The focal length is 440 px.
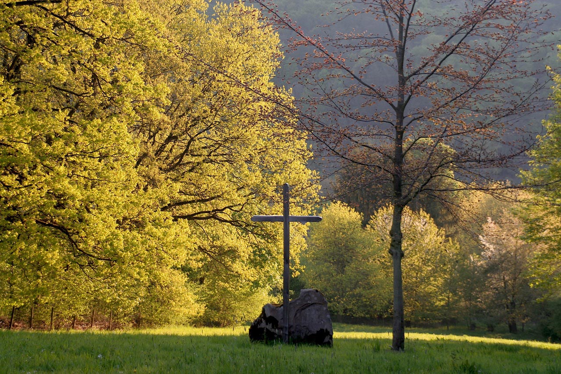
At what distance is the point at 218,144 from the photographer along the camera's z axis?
60.3ft

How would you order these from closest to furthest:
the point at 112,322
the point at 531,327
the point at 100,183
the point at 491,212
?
the point at 100,183 < the point at 112,322 < the point at 531,327 < the point at 491,212

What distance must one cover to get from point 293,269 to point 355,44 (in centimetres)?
1216

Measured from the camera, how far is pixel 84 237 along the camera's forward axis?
11656 mm

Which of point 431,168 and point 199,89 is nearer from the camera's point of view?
point 431,168

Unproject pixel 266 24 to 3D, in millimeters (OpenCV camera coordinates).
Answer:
(-308, -3515, 9602)

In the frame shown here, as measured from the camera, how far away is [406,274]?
40.0 meters

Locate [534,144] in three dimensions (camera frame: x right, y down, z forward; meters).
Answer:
(4.77, -0.80, 8.34)

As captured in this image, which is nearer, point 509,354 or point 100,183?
point 509,354

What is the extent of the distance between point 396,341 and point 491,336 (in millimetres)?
33420

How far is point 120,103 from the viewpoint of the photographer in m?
13.4

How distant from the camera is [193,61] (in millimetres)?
17094

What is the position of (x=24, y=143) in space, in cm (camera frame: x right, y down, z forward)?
(-630, -107, 1094)

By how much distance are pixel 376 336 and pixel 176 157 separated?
10.3 m

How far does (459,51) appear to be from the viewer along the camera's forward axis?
9.73m

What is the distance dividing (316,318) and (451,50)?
6473 mm

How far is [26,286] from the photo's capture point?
12.5m

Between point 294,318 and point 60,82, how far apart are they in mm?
9387

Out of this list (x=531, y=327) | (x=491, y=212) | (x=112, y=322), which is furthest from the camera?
(x=491, y=212)

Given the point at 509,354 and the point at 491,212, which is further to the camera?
the point at 491,212

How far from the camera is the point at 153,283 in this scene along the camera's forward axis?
20.3 m

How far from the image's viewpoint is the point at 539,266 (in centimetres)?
1808

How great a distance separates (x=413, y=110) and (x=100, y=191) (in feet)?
27.1
